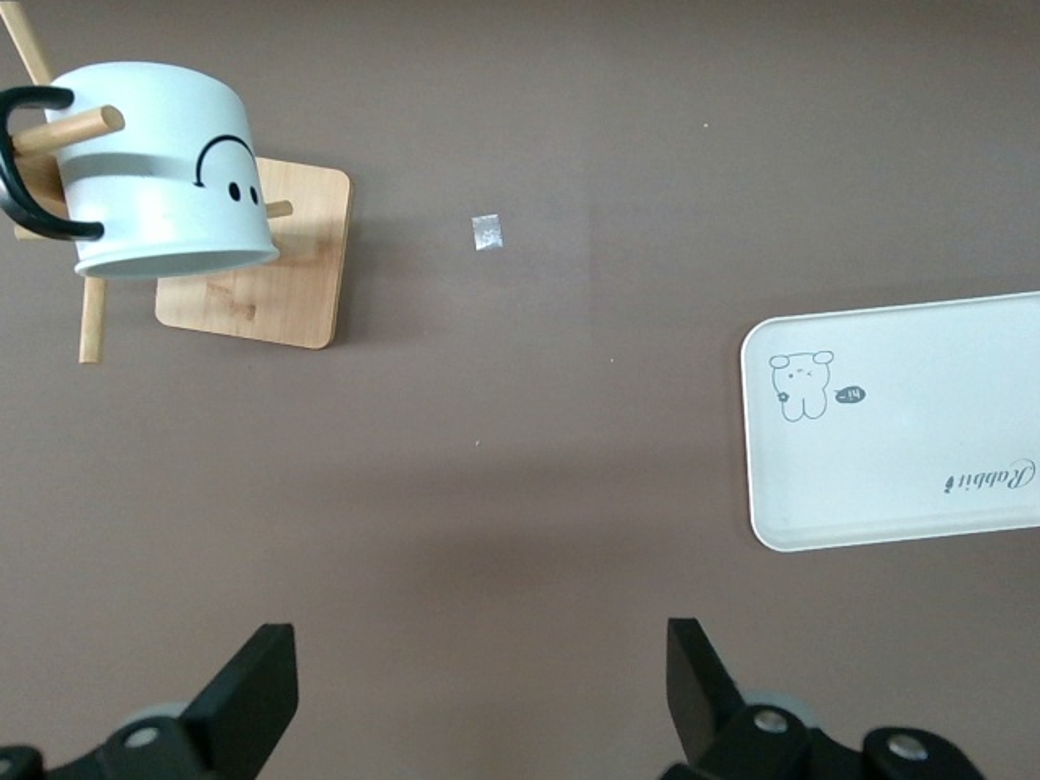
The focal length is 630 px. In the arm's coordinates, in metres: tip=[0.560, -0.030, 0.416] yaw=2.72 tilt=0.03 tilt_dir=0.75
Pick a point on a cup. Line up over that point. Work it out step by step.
Cup: pixel (156, 171)
Spot straight below the gripper: (520, 410)
Error right in the picture ≈ -0.157 m
Error up in the picture ≈ 0.153 m
Picture right, in the arm's axes = (cos(yaw), sin(yaw)) = (cos(2.72), sin(2.72)) = (-0.912, 0.409)
Picture up, in the arm's axes = (-sin(yaw), cos(yaw)) = (-0.409, -0.912)
Move = error right × picture right + error up × picture up = -0.157 × (-0.912, 0.409) + 0.153 × (-0.409, -0.912) = (0.081, -0.204) m
New position = tip + move = (0.560, -0.030) + (0.081, -0.204) = (0.641, -0.234) m
Length of the move = √(0.081² + (-0.204)²) = 0.219 m
Lined up already (within 0.02 m)? 0.219 ≥ 0.02, so no
